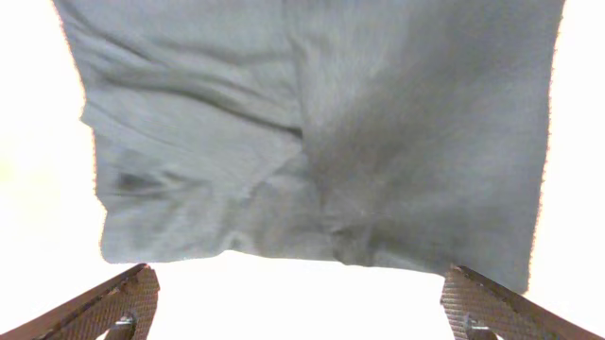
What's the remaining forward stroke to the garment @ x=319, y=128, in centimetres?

14.5

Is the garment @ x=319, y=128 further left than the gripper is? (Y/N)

N

